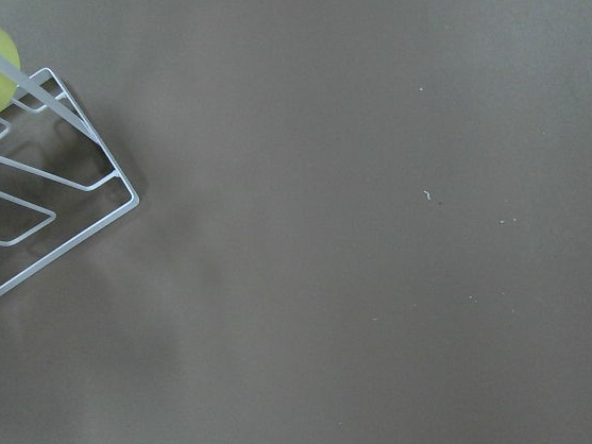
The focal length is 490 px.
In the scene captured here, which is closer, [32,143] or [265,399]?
[265,399]

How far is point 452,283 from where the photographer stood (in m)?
0.379

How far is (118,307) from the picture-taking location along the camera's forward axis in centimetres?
37.6

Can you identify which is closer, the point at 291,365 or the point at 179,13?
the point at 291,365

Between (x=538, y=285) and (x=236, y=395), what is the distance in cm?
24.4

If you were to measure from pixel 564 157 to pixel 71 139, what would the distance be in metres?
0.392

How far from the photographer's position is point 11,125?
395 millimetres

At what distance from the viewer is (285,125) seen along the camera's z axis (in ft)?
1.306

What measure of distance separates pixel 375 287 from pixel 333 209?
2.69 inches

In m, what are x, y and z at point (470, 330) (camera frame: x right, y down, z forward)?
(0.132, 0.082, 0.373)

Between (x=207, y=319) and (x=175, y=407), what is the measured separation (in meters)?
0.068

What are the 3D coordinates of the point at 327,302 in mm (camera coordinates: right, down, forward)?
(24, 61, 376)

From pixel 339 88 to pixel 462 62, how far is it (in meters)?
0.103

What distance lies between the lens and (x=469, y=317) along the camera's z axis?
375 mm

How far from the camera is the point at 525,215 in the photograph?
0.387m

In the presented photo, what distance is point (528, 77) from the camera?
0.405 meters

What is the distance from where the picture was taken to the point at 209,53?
40.8 centimetres

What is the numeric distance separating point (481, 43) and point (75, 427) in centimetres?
43.8

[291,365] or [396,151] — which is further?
[396,151]

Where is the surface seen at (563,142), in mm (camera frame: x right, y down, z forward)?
(213, -63, 396)

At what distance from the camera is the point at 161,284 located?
0.378m
